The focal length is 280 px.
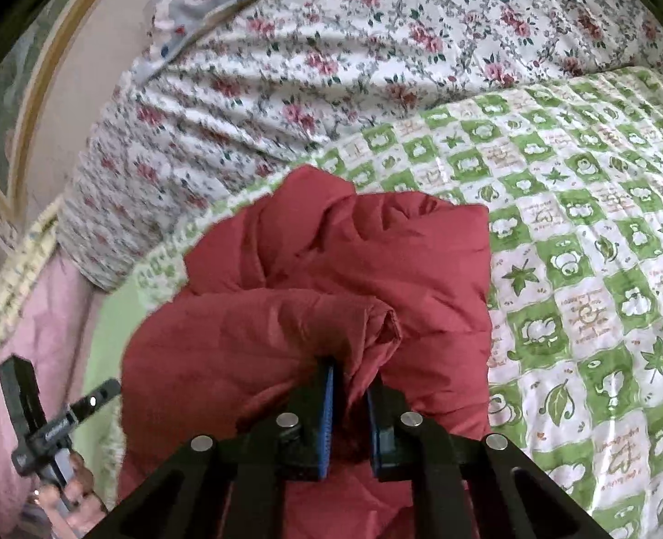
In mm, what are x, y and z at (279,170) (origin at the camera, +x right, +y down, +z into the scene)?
(-82, -156, 419)

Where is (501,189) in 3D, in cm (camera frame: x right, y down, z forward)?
(15.8, -7.8, 22.1)

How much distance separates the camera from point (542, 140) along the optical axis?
217 millimetres

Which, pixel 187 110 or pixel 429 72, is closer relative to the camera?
pixel 429 72

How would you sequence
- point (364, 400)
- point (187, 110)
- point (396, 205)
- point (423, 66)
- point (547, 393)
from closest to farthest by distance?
point (364, 400), point (547, 393), point (396, 205), point (423, 66), point (187, 110)

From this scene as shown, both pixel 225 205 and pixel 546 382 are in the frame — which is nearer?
pixel 546 382

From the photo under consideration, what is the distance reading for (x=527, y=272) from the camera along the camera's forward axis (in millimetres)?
167

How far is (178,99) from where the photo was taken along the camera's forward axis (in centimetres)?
32.4

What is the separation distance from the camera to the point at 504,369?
0.473 ft

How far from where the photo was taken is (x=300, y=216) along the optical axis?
26.8 cm

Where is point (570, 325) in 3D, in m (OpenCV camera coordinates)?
(0.151, 0.032, 0.128)

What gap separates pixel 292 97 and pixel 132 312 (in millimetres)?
628

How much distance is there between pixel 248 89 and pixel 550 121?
15.35 inches

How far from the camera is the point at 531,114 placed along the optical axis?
9.30 inches

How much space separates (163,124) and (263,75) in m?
0.178

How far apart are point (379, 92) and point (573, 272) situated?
312 millimetres

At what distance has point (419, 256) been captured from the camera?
150 millimetres

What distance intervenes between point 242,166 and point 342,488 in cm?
43.4

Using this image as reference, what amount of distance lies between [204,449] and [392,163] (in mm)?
330

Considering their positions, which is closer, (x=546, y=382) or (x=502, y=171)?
(x=546, y=382)

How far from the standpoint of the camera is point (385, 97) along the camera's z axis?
1.059ft

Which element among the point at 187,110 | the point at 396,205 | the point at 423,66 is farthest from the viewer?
the point at 187,110

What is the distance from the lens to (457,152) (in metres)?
0.272
